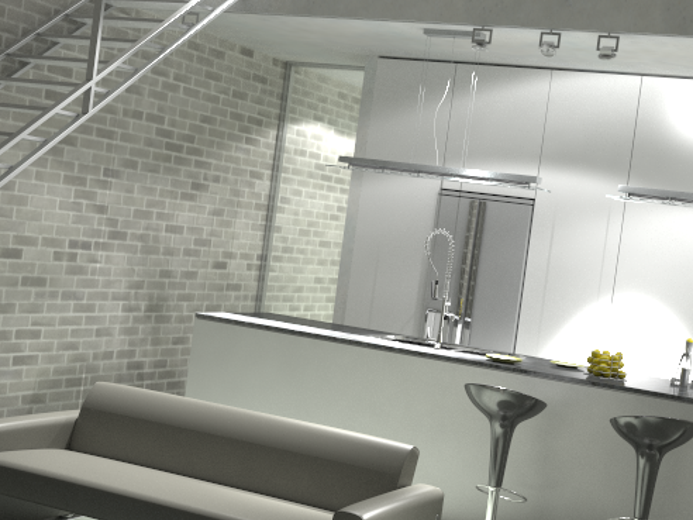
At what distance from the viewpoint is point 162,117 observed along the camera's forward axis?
369 inches

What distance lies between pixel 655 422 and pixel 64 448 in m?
2.93

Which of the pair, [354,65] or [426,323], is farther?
[354,65]

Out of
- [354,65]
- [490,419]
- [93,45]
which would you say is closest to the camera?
[490,419]

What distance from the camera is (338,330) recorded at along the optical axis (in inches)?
320

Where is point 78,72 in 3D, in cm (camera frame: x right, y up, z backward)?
(-179, 125, -850)

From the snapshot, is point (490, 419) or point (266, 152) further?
point (266, 152)

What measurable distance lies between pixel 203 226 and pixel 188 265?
35 centimetres

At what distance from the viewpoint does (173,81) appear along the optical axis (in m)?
9.44

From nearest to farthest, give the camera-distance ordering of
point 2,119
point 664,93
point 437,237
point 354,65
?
point 2,119 → point 664,93 → point 437,237 → point 354,65

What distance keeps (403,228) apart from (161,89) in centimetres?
208

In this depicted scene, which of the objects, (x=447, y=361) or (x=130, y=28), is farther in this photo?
(x=130, y=28)

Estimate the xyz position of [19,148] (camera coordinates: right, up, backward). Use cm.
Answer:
(-208, 71, -810)

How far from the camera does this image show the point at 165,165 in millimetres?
9487

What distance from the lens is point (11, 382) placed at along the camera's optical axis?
8.31 meters

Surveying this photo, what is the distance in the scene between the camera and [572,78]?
8969 mm

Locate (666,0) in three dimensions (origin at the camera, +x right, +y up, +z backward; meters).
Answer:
(1.86, 1.51, -7.17)

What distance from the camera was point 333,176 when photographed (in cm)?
1058

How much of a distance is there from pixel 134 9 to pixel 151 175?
1.22m

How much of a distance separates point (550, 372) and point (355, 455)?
5.87 ft

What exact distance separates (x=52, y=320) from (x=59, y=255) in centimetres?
44

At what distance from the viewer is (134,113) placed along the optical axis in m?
9.08

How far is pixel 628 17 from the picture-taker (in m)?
7.28
